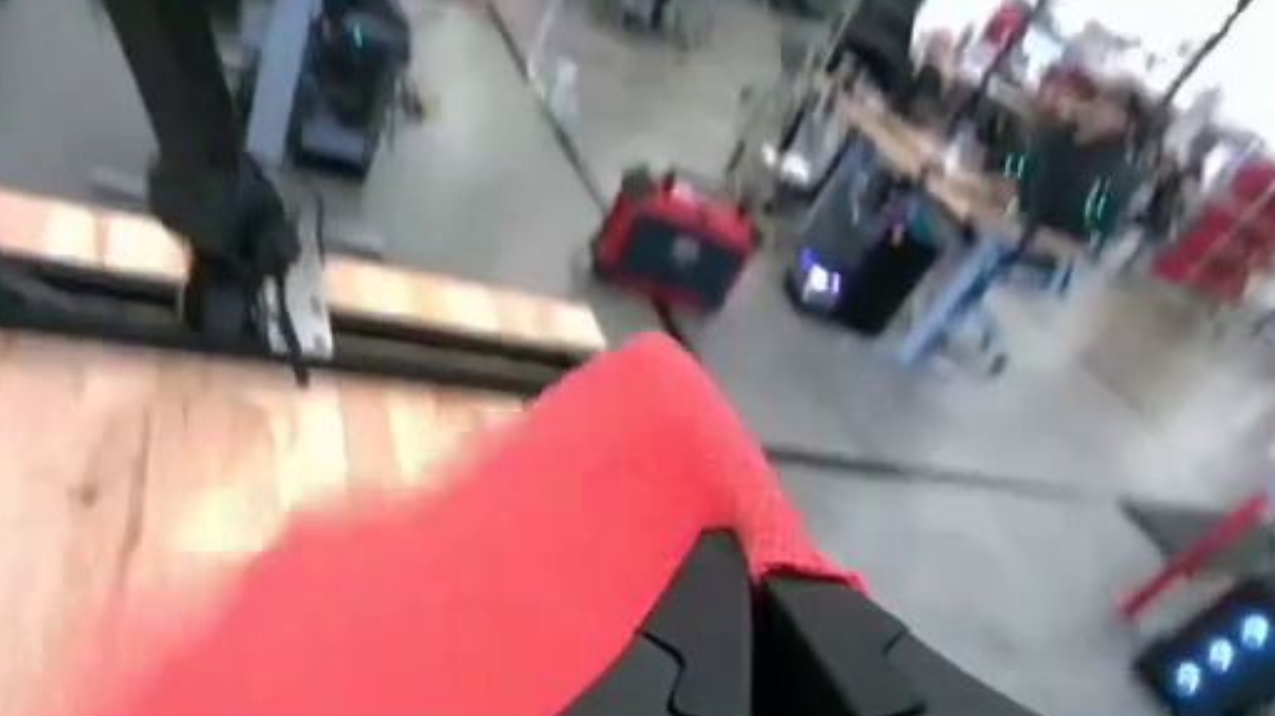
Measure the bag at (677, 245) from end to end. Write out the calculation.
Real size ≈ 51.6 cm
Endpoints: (607, 213), (739, 274)
Size in the image = √((739 − 607)² + (274 − 213)²) = 145 px
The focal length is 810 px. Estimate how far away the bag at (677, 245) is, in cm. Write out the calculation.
Depth = focal length × real size ÷ size in the image = 810 × 51.6 ÷ 145 = 288.2 cm
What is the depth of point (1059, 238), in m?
3.236
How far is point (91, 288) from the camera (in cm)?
61.7
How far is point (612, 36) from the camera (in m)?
5.207
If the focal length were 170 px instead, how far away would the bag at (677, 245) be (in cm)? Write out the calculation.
Depth = focal length × real size ÷ size in the image = 170 × 51.6 ÷ 145 = 60.5 cm
